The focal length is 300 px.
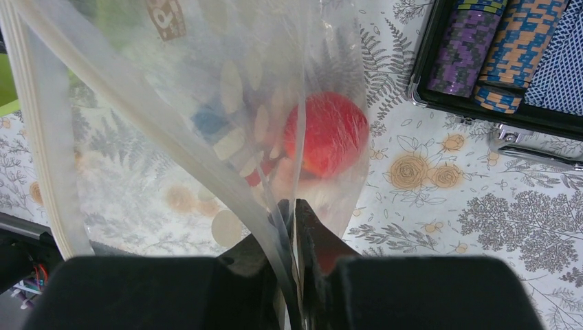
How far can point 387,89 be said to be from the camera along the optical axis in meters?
0.31

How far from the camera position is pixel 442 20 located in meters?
0.26

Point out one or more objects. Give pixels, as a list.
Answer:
- whitish zipper (41,137)

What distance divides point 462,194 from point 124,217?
44.1cm

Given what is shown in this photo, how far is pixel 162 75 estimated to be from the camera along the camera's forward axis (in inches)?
12.49

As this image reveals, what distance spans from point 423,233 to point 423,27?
0.23 meters

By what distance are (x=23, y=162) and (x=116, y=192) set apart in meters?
0.14

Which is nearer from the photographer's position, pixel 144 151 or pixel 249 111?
pixel 249 111

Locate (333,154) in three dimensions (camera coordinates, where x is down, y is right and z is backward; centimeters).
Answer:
(-1.3, 3.6, -28.0)

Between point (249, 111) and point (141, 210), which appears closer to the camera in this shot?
point (249, 111)

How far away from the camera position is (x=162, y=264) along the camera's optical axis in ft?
0.11

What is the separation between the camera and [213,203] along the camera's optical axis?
0.39 meters

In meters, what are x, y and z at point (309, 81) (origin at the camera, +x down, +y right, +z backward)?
(-0.093, 0.016, -0.317)

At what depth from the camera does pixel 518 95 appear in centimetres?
25.5

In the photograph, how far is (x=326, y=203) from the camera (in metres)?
0.34

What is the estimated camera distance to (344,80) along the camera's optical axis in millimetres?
313

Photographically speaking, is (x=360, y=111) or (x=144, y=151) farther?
(x=144, y=151)

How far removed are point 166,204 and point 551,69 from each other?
1.454 feet
